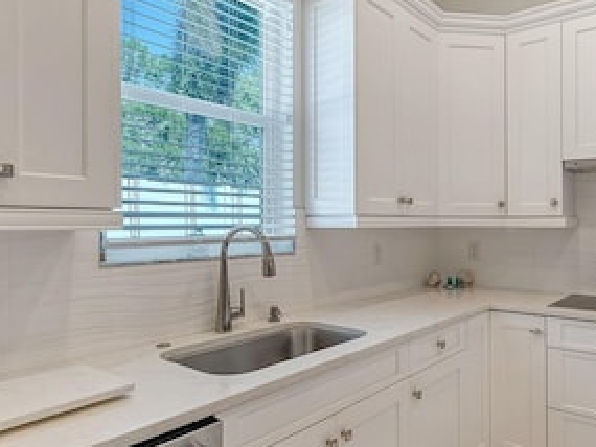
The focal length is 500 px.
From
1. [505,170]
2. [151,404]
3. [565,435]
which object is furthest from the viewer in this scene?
[505,170]

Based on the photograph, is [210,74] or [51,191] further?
[210,74]

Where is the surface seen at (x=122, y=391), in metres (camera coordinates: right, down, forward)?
(-0.42, 0.42, 1.29)

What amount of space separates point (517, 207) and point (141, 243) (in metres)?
2.02

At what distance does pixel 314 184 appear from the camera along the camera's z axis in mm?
2405

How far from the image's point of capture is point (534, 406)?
2.39 m

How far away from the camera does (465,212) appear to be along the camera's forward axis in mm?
2781

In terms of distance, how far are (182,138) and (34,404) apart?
111 centimetres

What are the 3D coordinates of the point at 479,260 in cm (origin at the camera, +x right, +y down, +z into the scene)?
(124, 24, 319)

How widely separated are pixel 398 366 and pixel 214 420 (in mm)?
856

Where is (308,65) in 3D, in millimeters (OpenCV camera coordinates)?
(69, -772, 2431)

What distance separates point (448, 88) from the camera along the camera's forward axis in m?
2.80

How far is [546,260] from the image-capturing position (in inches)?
114

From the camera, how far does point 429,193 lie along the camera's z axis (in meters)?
2.69

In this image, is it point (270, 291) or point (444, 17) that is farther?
point (444, 17)

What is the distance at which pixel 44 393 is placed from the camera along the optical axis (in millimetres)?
1270

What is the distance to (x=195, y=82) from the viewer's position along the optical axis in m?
2.06

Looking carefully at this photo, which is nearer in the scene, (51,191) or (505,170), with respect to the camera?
(51,191)

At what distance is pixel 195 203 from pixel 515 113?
1889 millimetres

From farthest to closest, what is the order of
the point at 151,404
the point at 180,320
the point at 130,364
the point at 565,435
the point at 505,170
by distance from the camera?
the point at 505,170, the point at 565,435, the point at 180,320, the point at 130,364, the point at 151,404

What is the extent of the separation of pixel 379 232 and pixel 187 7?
1.55m

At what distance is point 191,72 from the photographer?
80.4 inches

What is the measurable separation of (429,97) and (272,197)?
1094 millimetres
